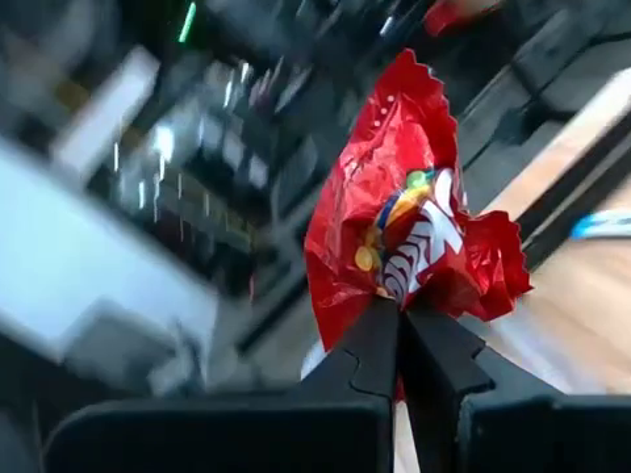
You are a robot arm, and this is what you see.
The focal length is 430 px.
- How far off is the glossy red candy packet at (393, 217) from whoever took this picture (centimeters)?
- Close to 10.4 cm.
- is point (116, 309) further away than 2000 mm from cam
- yep
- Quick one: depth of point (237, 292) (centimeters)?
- Estimated at 116.6 cm.
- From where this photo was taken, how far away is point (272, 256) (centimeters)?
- Estimated at 111.8 cm.
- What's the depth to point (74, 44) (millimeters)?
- Roughly 3119 mm from the viewpoint.
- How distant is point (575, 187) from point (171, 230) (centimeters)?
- Around 334.6 cm, point to point.
